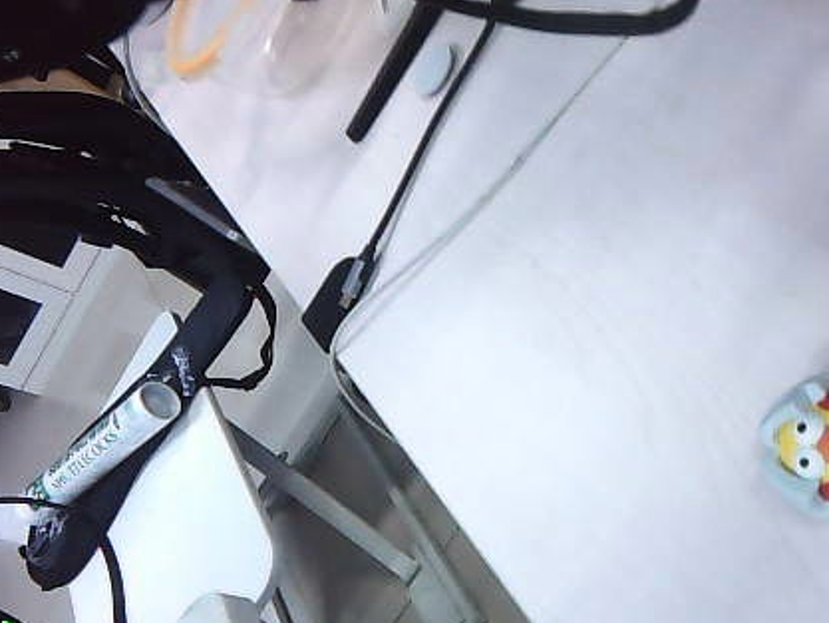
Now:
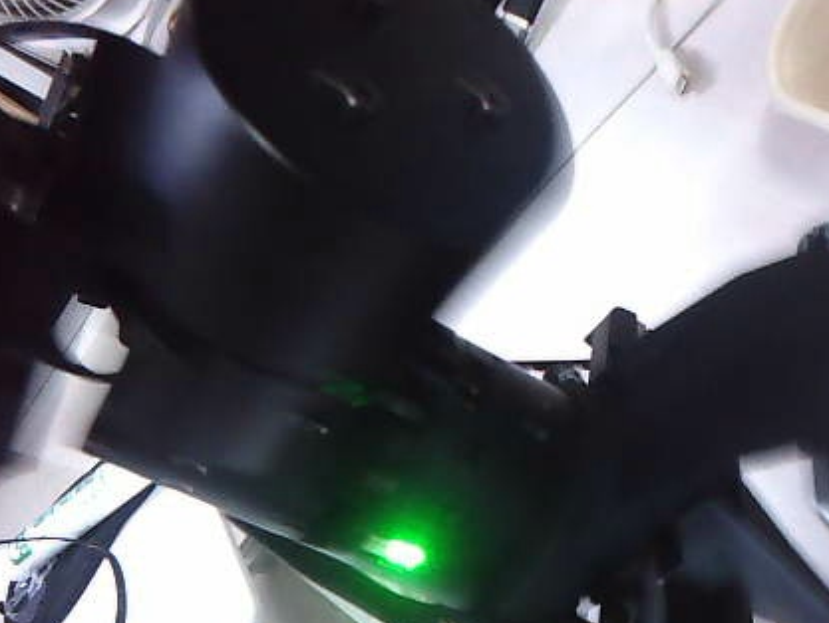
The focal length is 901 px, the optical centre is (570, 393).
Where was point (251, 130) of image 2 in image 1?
moved
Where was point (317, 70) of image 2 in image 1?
moved
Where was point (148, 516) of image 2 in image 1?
[164, 460]
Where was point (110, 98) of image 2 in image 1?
moved
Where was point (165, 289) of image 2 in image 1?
moved
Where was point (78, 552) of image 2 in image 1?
[96, 497]
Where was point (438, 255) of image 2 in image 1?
moved
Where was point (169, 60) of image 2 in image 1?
moved
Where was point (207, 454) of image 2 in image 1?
moved
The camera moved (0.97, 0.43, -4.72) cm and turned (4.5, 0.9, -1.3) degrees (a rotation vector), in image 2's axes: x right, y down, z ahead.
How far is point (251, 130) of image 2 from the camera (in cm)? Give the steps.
Match in image 1: it moved, so can't triangulate
Depth ≈ 11.0 cm
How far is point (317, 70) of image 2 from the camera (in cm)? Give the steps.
Match in image 1: it moved, so can't triangulate
Depth ≈ 11.9 cm
